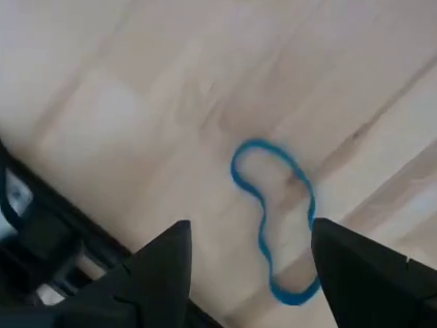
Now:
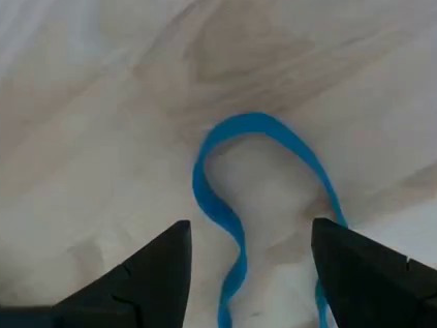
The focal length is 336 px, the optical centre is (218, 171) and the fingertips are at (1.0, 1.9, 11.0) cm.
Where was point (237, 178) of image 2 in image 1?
[253, 169]
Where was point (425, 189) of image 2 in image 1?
[342, 158]
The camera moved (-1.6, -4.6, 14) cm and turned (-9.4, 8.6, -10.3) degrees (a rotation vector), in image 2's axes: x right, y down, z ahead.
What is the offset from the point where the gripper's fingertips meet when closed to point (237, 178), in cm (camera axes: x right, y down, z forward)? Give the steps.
In image 1: (253, 169)
Lens distortion: small
With the camera's turn undone = (253, 169) rotated by (9.4, -8.6, 10.3) degrees = (208, 115)
Disparity in y = 115 - 178 = -63 px
Pixels from centre = 115 - 171 = -56 px
Depth = (focal length × move down - pixels from centre × move ahead) / disparity = (336 × (-4.6) - (-56) × 14) / (-63) = (-1545.6 - (-784)) / (-63) = -761.6 / (-63) = 12.1 cm
Right of the camera = (x - centre x) × depth / focal length = (237 - 218) × 12.1 / 336 = 0.7 cm
Down from the camera = (y - centre y) × depth / focal length = (178 - 171) × 12.1 / 336 = 0.3 cm
Offset = (right, down, depth) - fingertips = (0.7, 0.3, 12.1) - (1.0, 1.9, 11.0) = (-0.3, -1.6, 1.1) cm
Between the fingers? no
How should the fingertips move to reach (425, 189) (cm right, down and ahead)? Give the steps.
In image 1: (342, 158)
Lens distortion: small
With the camera's turn undone = (342, 158) rotated by (9.4, -8.6, 10.3) degrees = (294, 121)
Disparity in x = 294 - 425 = -131 px
Pixels from centre = 294 - 218 = 76 px
Depth = (focal length × move right - pixels from centre × move ahead) / disparity = (336 × (-1.6) - 76 × 14) / (-131) = (-537.6 - 1064) / (-131) = -1601.6 / (-131) = 12.2 cm
Right of the camera = (x - centre x) × depth / focal length = (425 - 218) × 12.2 / 336 = 7.5 cm
Down from the camera = (y - centre y) × depth / focal length = (189 - 171) × 12.2 / 336 = 0.7 cm
Offset = (right, down, depth) - fingertips = (7.5, 0.7, 12.2) - (1.0, 1.9, 11.0) = (6.5, -1.2, 1.2) cm
Between the fingers? no
